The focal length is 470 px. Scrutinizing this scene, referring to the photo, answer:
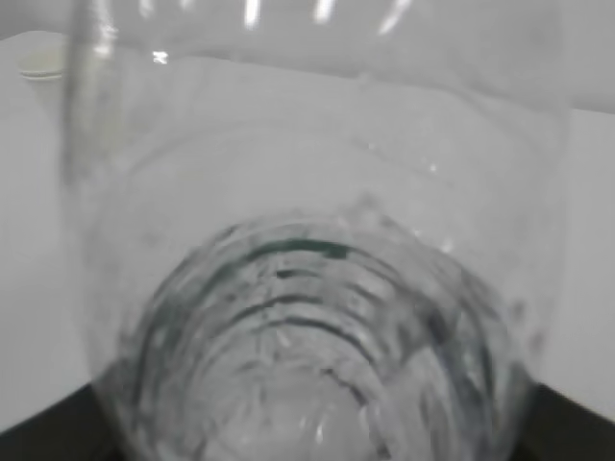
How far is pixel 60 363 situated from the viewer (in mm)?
264

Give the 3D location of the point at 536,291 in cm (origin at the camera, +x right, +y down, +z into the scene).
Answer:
(12.9, 4.5, 27.0)

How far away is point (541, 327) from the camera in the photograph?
25.1cm

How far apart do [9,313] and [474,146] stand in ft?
1.127

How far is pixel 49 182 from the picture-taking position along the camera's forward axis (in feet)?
1.357

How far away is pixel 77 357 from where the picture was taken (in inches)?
10.47

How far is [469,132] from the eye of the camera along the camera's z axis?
0.379 m

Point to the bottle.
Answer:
(317, 240)

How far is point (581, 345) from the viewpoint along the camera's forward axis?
23.9cm

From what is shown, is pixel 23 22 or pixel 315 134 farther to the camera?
pixel 23 22

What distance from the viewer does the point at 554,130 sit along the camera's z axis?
38.2 centimetres

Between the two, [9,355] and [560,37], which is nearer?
[9,355]

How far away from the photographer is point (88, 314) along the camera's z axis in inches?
11.39

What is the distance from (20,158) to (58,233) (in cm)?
14.4

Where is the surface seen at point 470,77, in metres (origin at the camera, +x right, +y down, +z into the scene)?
(0.142, -0.120, 0.417)

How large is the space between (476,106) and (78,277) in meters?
0.334

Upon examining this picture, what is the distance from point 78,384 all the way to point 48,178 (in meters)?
0.233

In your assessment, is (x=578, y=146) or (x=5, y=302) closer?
(x=5, y=302)
